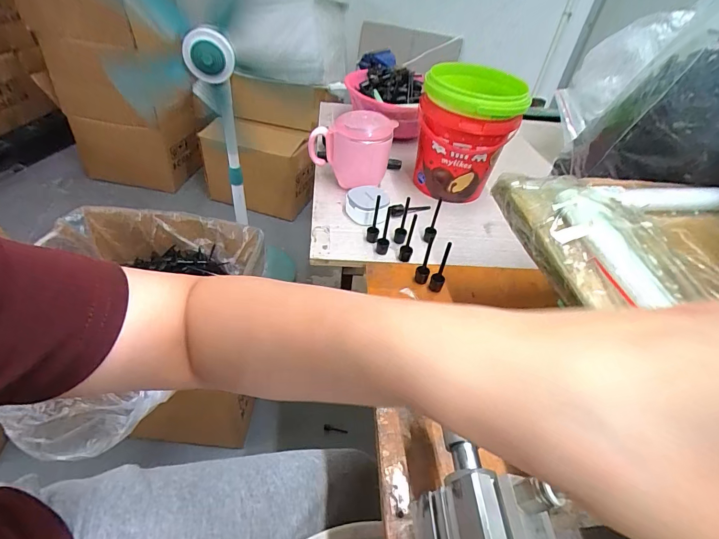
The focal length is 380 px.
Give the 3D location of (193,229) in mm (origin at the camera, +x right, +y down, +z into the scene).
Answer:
(-385, -93, 881)

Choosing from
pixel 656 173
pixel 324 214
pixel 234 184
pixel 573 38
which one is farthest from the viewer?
pixel 573 38

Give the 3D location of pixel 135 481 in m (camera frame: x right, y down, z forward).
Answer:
(-0.221, 0.210, 0.376)

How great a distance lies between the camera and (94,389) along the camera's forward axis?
0.216 m

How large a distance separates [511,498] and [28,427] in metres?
0.668

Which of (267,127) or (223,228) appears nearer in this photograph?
(223,228)

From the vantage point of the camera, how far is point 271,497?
0.400m

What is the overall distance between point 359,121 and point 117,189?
1738 mm

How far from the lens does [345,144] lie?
0.479m

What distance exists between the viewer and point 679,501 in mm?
79

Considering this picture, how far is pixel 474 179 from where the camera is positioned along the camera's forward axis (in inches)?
20.57

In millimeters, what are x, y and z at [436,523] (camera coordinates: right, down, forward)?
(40, 133, 199)

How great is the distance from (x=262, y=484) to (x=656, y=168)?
0.518 m

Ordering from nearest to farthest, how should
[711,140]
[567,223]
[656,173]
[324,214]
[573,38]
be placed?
1. [567,223]
2. [711,140]
3. [656,173]
4. [324,214]
5. [573,38]

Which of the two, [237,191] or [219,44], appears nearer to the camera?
[219,44]

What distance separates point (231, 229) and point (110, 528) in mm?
633

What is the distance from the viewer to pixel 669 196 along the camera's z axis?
1.012 feet

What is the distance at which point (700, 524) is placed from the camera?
7.9cm

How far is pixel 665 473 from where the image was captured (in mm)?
80

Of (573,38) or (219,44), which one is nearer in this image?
(219,44)

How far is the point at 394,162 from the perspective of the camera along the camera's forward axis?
0.601 meters

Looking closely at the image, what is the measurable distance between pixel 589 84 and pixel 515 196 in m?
0.496

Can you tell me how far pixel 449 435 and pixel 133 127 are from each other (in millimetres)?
1798
